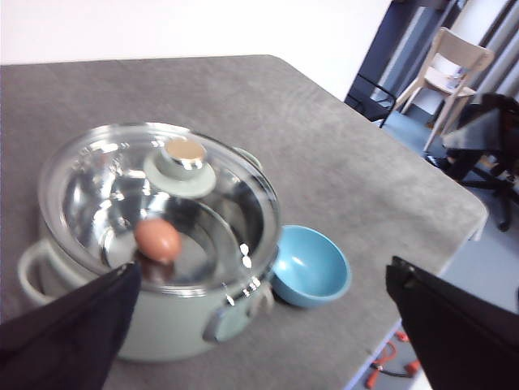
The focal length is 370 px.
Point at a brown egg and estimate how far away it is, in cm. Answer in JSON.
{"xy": [159, 243], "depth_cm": 39.8}
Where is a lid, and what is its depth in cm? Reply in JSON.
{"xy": [117, 176], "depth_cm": 42.5}
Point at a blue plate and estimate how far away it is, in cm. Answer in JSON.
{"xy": [312, 274], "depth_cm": 52.5}
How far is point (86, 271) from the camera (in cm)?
29.4
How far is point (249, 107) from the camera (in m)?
0.875
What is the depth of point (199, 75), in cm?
91.9
